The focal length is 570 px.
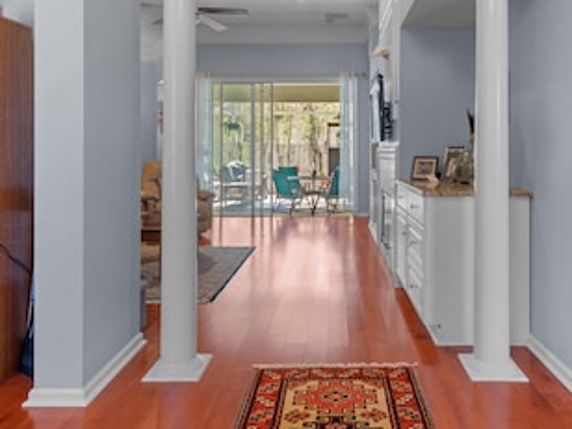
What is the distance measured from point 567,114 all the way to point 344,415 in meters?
1.84

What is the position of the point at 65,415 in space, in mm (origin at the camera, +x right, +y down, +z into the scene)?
(-976, 891, 2751)

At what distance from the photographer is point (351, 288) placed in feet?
15.7

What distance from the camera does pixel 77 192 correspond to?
2.79 m

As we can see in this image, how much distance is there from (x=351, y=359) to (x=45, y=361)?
61.5 inches

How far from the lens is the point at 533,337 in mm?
3329

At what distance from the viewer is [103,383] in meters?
3.02

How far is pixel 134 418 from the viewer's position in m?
2.69

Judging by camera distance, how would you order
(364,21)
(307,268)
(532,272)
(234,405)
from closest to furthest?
(234,405) → (532,272) → (307,268) → (364,21)

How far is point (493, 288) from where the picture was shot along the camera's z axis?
9.73ft

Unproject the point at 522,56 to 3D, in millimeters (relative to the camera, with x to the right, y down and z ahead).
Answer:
(1499, -997, 3400)

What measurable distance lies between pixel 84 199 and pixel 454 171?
2.69 meters

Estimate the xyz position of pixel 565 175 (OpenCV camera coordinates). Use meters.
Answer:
(1.45, -0.20, 2.82)

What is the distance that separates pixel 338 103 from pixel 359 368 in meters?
7.05

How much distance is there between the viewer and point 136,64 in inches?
134

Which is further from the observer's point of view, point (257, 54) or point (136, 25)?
point (257, 54)

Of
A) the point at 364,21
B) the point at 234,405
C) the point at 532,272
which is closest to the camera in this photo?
the point at 234,405

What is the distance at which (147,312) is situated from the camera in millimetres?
4312

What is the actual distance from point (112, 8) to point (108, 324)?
1.67 metres

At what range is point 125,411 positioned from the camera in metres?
2.76

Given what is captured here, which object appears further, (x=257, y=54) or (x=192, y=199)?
(x=257, y=54)

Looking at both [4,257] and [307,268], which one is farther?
[307,268]

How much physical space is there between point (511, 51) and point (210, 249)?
410 cm
